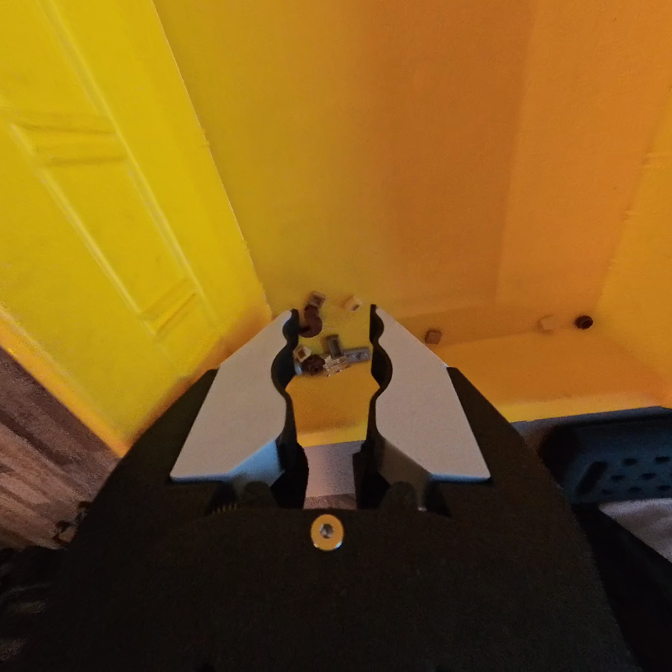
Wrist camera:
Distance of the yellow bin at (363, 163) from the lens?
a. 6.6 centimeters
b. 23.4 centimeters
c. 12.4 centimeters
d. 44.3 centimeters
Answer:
c.
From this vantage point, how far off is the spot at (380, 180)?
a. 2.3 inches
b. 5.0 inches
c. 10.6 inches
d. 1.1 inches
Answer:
b.
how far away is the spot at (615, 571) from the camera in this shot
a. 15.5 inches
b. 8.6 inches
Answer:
b.
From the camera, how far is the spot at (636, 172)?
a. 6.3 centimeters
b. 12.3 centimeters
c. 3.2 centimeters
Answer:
b.
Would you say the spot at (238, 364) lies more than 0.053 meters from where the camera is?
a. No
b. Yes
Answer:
b.
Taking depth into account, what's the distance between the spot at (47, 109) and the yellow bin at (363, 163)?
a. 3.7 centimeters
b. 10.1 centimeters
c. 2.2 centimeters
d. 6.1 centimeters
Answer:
b.
